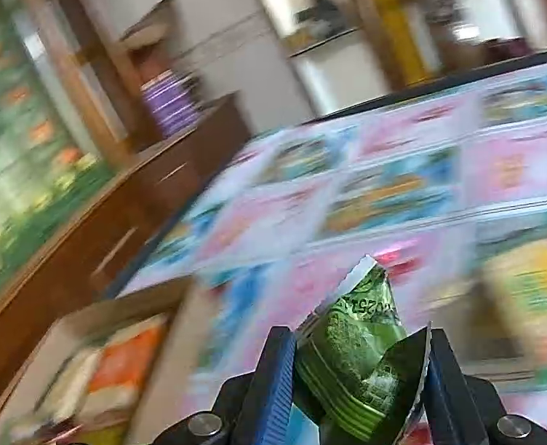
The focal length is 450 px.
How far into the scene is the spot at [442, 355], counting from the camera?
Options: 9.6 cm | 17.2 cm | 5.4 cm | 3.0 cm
9.6 cm
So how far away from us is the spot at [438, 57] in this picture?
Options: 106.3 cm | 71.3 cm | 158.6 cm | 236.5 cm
106.3 cm
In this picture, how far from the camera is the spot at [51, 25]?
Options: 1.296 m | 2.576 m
1.296 m
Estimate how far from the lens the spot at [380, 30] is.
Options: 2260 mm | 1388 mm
1388 mm
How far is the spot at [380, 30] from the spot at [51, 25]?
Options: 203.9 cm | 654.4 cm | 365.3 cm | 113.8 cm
113.8 cm
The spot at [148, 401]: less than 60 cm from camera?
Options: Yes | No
Yes
